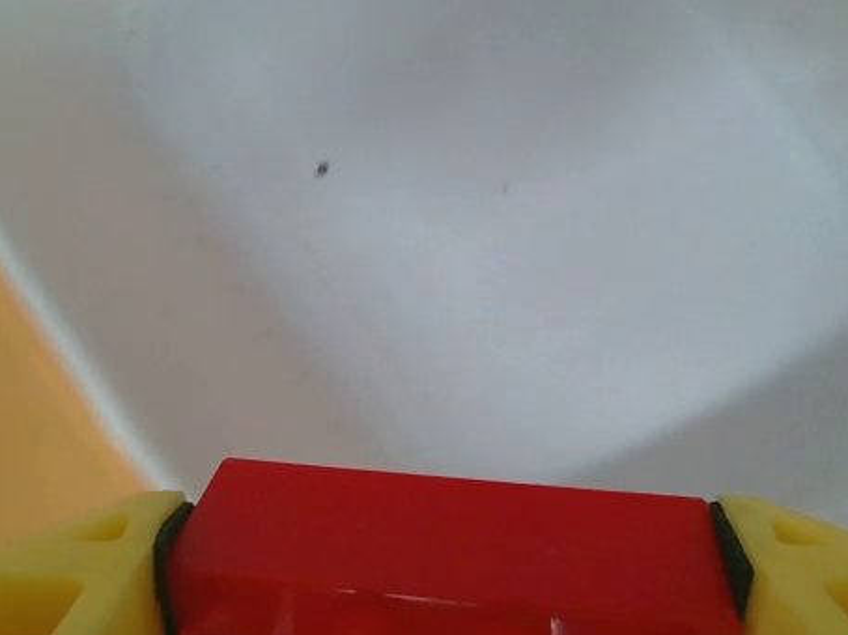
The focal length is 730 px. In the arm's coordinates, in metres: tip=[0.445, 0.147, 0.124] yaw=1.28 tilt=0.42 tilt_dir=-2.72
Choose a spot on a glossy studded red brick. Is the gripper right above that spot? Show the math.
Glossy studded red brick: pixel (447, 568)
Where the gripper would land: (457, 535)
Offset right in the picture ≈ 0.003 m
Offset up in the picture ≈ 0.006 m (as if seen from straight overhead; perspective puts the point's pixel below the landing spot)
Picture right, in the arm's axes = (cos(yaw), sin(yaw)) = (cos(1.28), sin(1.28)) = (0.287, 0.958)
Picture up, in the arm's axes = (-sin(yaw), cos(yaw)) = (-0.958, 0.287)
Move = offset right × picture right + offset up × picture up = 0.003 × (0.287, 0.958) + 0.006 × (-0.958, 0.287) = (-0.005, 0.005) m
Target = tip + move = (0.445, 0.147) + (-0.005, 0.005) = (0.440, 0.152) m
Distance to move = √((-0.005)² + 0.005²) = 0.007 m
Lined up (within 0.02 m)? 0.007 < 0.02, so yes
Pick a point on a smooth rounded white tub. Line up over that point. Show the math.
Smooth rounded white tub: pixel (503, 193)
Where the gripper would land: (457, 535)
Offset right in the picture ≈ -0.016 m (as if seen from straight overhead; perspective puts the point's pixel right of the landing spot)
Offset up in the picture ≈ 0.038 m
Picture right, in the arm's axes = (cos(yaw), sin(yaw)) = (cos(1.28), sin(1.28)) = (0.287, 0.958)
Picture up, in the arm's axes = (-sin(yaw), cos(yaw)) = (-0.958, 0.287)
Move = offset right × picture right + offset up × picture up = -0.016 × (0.287, 0.958) + 0.038 × (-0.958, 0.287) = (-0.041, -0.004) m
Target = tip + move = (0.445, 0.147) + (-0.041, -0.004) = (0.404, 0.143) m
Distance to move = √((-0.041)² + (-0.004)²) = 0.041 m
Already lined up (within 0.02 m)? 0.041 ≥ 0.02, so no
